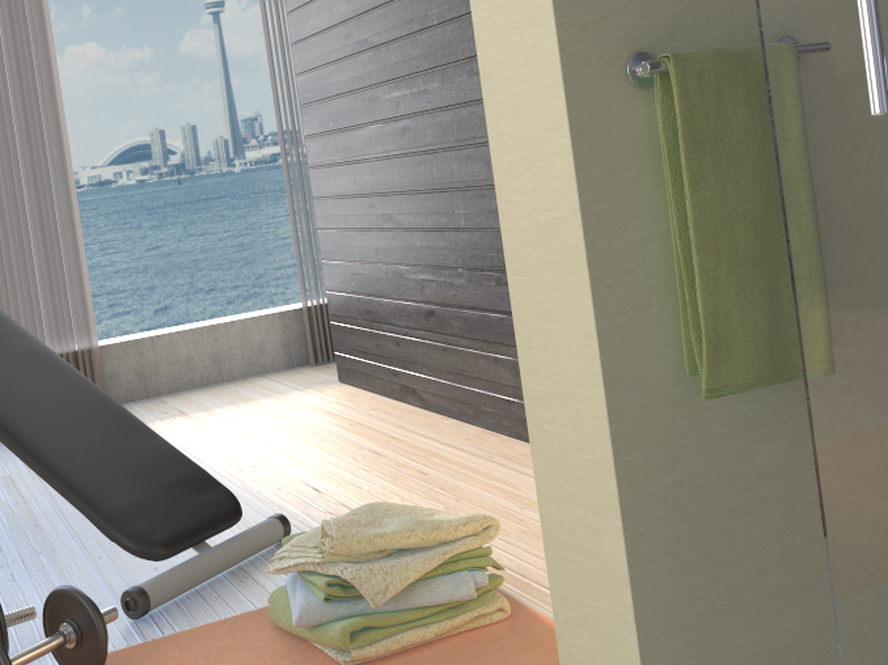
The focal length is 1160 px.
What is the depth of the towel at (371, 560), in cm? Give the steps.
Edge pixels: (269, 571), (499, 523)
Physical size ≈ 45.8 cm
Size in pixels = √((499 - 269)² + (571 - 523)²) = 235 px
Depth = focal length × physical size / size in pixels = 1160 × 45.8 / 235 = 226.1 cm
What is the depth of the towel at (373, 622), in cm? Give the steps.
Edge pixels: (269, 618), (487, 601)
Physical size ≈ 42.5 cm
Size in pixels = √((487 - 269)² + (618 - 601)²) = 219 px
Depth = focal length × physical size / size in pixels = 1160 × 42.5 / 219 = 225.1 cm
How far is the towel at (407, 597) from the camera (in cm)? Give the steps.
Edge pixels: (285, 583), (486, 583)
Physical size ≈ 39.6 cm
Size in pixels = 486 - 285 = 201 px
Depth = focal length × physical size / size in pixels = 1160 × 39.6 / 201 = 228.5 cm
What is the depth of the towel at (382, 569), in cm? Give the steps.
Edge pixels: (275, 554), (487, 547)
Physical size ≈ 41.8 cm
Size in pixels = √((487 - 275)² + (554 - 547)²) = 212 px
Depth = focal length × physical size / size in pixels = 1160 × 41.8 / 212 = 228.7 cm
